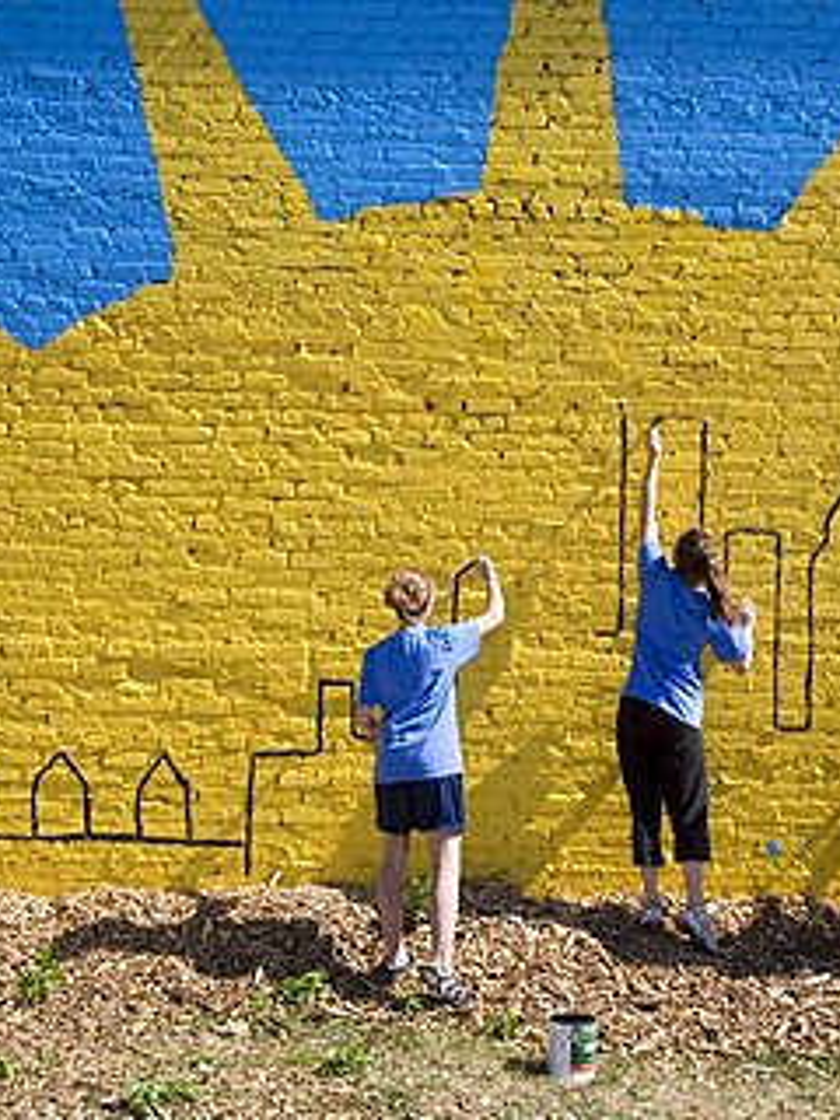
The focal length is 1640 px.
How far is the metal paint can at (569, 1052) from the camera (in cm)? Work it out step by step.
Edge pixels: (572, 1011), (572, 1083)
True size ~ 25.0 cm
Size in pixels = 1083 - 1011 = 72 px
Depth = focal length * true size / size in pixels = 1640 * 25.0 / 72 = 569.4 cm
